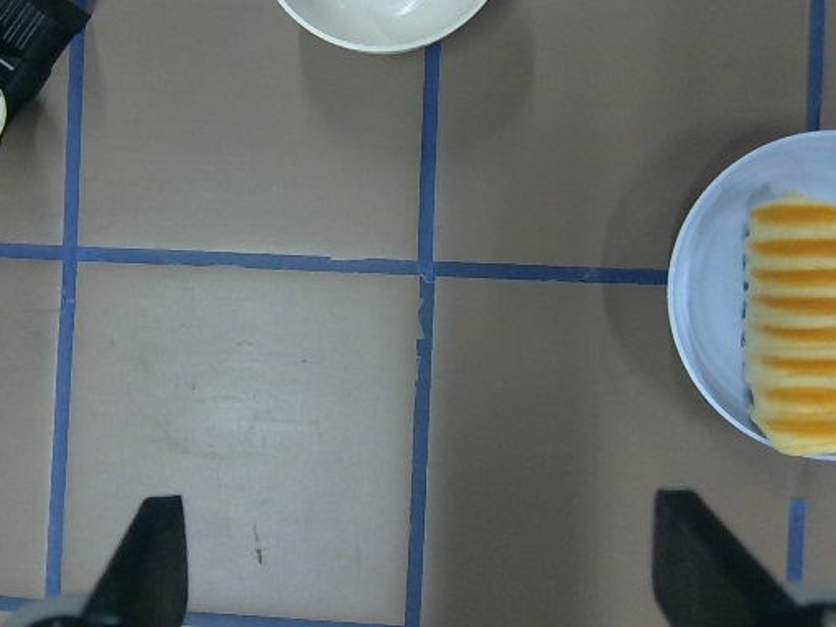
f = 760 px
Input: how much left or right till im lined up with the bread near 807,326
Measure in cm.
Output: 24.5 cm right.
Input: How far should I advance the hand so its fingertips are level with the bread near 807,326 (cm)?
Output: About 27.8 cm.
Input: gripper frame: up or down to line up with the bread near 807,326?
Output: Down.
